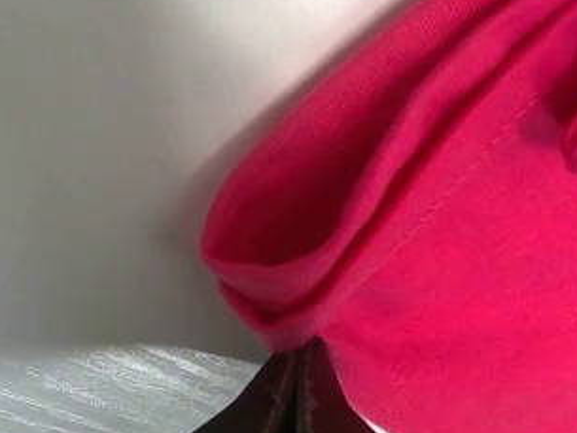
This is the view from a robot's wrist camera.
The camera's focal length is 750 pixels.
For this image, is the camera closer to pixel <157, 267> or not, when compared with pixel <110, 76>? Answer yes or no. No
Is it the case that pixel <320, 348> is closer to the camera than pixel <305, 396>? Answer yes or no. No
What depth would a depth sensor at the camera report for pixel <292, 381>? (Unit: inches) Leave out the unit. 4.6
